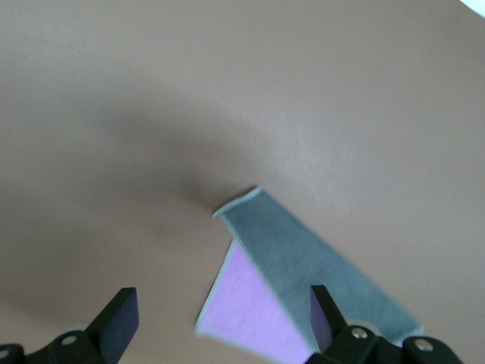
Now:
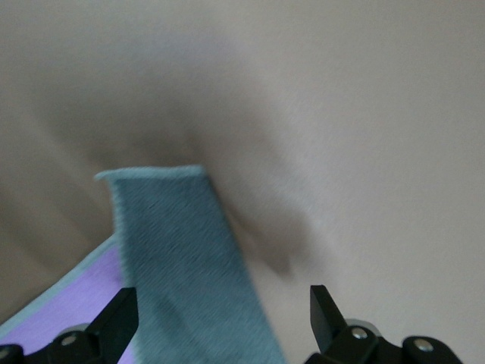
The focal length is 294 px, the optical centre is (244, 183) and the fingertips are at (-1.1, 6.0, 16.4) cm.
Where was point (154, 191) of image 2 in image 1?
[243, 209]
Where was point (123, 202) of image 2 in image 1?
[230, 222]
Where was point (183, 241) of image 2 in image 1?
[268, 226]
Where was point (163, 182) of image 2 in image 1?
[245, 203]
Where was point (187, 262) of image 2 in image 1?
[274, 236]
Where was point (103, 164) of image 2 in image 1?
[213, 208]
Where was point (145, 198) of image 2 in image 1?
[240, 214]
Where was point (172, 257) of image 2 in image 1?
[266, 237]
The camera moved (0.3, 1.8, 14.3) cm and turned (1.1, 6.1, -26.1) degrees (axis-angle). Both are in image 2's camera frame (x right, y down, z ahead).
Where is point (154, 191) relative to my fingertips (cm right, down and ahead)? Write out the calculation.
In image 1: (243, 209)
Lens distortion: small
Without the rotation = (243, 209) rotated by (-1.1, -6.1, 26.1) degrees = (200, 205)
Parallax in x = 200 - 154 = 46 px
Pixels from centre = 200 - 244 = -44 px
Depth = (focal length · move right - pixels from centre · move ahead) / parallax = (294 · 0.3 - (-44) · 14.3) / 46 = (88.2 - (-629.2)) / 46 = 717.4 / 46 = 15.6 cm
Right of the camera = (x - centre x) · depth / focal length = (154 - 244) · 15.6 / 294 = -4.8 cm
Down from the camera = (y - centre y) · depth / focal length = (191 - 183) · 15.6 / 294 = 0.4 cm
Offset = (right, down, depth) - fingertips = (-4.8, 0.4, 15.6) - (-1.1, 6.0, 16.4) = (-3.7, -5.6, -0.8) cm
Between the fingers? no
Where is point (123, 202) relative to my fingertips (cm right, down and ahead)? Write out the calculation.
In image 1: (230, 222)
Lens distortion: small
Without the rotation = (230, 222) rotated by (-1.1, -6.1, 26.1) degrees = (182, 211)
Parallax in x = 182 - 123 = 59 px
Pixels from centre = 182 - 244 = -62 px
Depth = (focal length · move right - pixels from centre · move ahead) / parallax = (294 · 0.3 - (-62) · 14.3) / 59 = (88.2 - (-886.6)) / 59 = 974.8 / 59 = 16.5 cm
Right of the camera = (x - centre x) · depth / focal length = (123 - 244) · 16.5 / 294 = -6.8 cm
Down from the camera = (y - centre y) · depth / focal length = (202 - 183) · 16.5 / 294 = 1.1 cm
Offset = (right, down, depth) - fingertips = (-6.8, 1.1, 16.5) - (-1.1, 6.0, 16.4) = (-5.7, -4.9, 0.1) cm
Between the fingers? no
